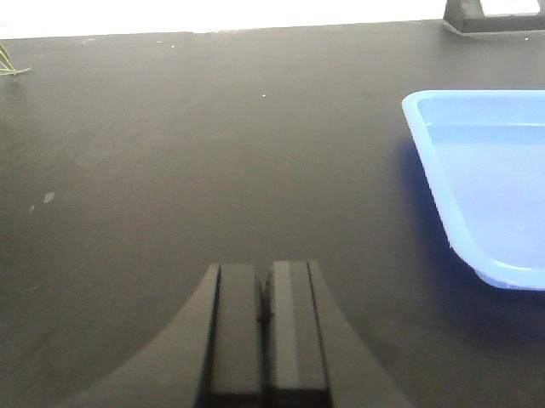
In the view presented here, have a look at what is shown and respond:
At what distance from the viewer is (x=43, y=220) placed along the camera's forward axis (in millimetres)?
343

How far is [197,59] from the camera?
2.114 ft

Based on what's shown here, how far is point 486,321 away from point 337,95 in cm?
32.9

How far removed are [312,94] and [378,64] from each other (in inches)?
5.28

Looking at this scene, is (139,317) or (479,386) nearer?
(479,386)

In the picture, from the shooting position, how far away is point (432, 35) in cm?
67.5

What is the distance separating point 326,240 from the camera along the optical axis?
1.010ft

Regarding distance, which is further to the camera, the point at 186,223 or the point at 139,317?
the point at 186,223

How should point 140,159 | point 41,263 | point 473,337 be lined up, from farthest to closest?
point 140,159 → point 41,263 → point 473,337

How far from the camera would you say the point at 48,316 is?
0.27m

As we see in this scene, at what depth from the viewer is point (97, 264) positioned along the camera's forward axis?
30.0 cm

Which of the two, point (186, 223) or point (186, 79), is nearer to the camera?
point (186, 223)

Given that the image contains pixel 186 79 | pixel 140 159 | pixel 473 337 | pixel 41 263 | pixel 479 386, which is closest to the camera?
pixel 479 386

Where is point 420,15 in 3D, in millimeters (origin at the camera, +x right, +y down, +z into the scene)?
(280, -303, 755)

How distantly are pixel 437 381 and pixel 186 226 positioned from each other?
0.651 feet

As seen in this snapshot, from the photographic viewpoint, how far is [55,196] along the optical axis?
369 millimetres

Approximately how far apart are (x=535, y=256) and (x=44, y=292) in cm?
33.0

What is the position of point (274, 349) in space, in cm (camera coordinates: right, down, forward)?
(0.2, 3.1, 8.0)

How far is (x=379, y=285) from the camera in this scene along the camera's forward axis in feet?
0.89

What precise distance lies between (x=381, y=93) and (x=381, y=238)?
0.26 meters

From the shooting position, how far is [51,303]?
27.3 centimetres

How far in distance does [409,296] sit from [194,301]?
205 millimetres

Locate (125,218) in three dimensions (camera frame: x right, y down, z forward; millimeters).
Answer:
(-111, 27, 340)
